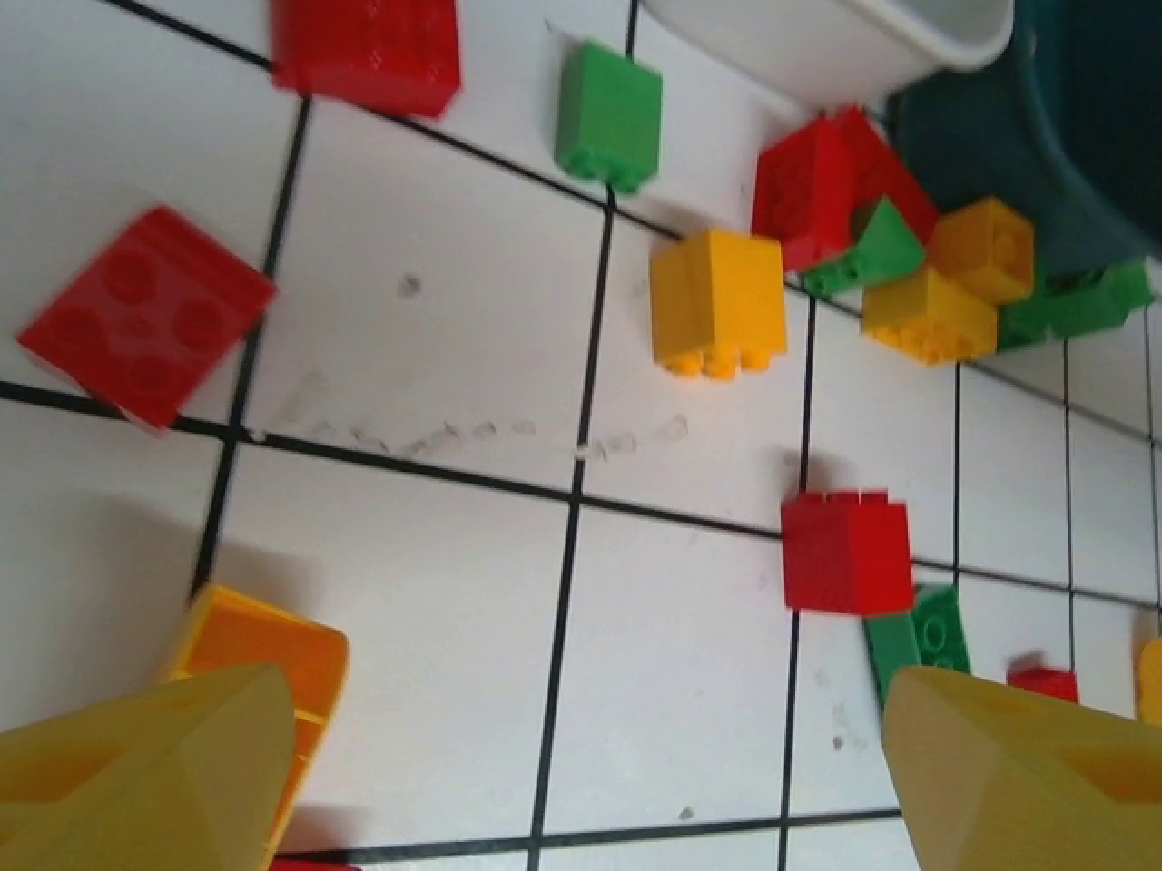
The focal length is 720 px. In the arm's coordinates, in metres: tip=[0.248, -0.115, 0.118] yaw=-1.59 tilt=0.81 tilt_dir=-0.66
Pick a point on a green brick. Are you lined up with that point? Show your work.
Green brick: pixel (610, 95)
Where the gripper would land, going straight down: (359, 627)
Gap right in the picture ≈ 0.068 m
Gap up in the picture ≈ 0.165 m
Picture right, in the arm's axes = (cos(yaw), sin(yaw)) = (cos(-1.59), sin(-1.59)) = (-0.019, -1.000)
Picture up, in the arm's axes = (-sin(yaw), cos(yaw)) = (1.000, -0.019)
Move = gap right × picture right + gap up × picture up = 0.068 × (-0.019, -1.000) + 0.165 × (1.000, -0.019) = (0.164, -0.071) m
Target = tip + move = (0.248, -0.115) + (0.164, -0.071) = (0.412, -0.186) m
Length of the move = √(0.164² + (-0.071)²) = 0.179 m
Lined up (within 0.02 m)? 0.179 ≥ 0.02, so no
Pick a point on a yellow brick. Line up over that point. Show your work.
Yellow brick: pixel (716, 282)
Where the gripper would land, going straight down: (359, 627)
Gap right in the picture ≈ 0.096 m
Gap up in the picture ≈ 0.103 m
Picture right, in the arm's axes = (cos(yaw), sin(yaw)) = (cos(-1.59), sin(-1.59)) = (-0.019, -1.000)
Picture up, in the arm's axes = (-sin(yaw), cos(yaw)) = (1.000, -0.019)
Move = gap right × picture right + gap up × picture up = 0.096 × (-0.019, -1.000) + 0.103 × (1.000, -0.019) = (0.101, -0.098) m
Target = tip + move = (0.248, -0.115) + (0.101, -0.098) = (0.349, -0.213) m
Length of the move = √(0.101² + (-0.098)²) = 0.141 m
Lined up before moving (within 0.02 m)? 0.141 ≥ 0.02, so no
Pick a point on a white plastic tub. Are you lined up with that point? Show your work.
White plastic tub: pixel (828, 53)
Where the gripper would land, going straight down: (359, 627)
Gap right in the picture ≈ 0.149 m
Gap up in the picture ≈ 0.200 m
Picture right, in the arm's axes = (cos(yaw), sin(yaw)) = (cos(-1.59), sin(-1.59)) = (-0.019, -1.000)
Picture up, in the arm's axes = (-sin(yaw), cos(yaw)) = (1.000, -0.019)
Move = gap right × picture right + gap up × picture up = 0.149 × (-0.019, -1.000) + 0.200 × (1.000, -0.019) = (0.197, -0.153) m
Target = tip + move = (0.248, -0.115) + (0.197, -0.153) = (0.445, -0.268) m
Length of the move = √(0.197² + (-0.153)²) = 0.249 m
Lined up (within 0.02 m)? 0.249 ≥ 0.02, so no
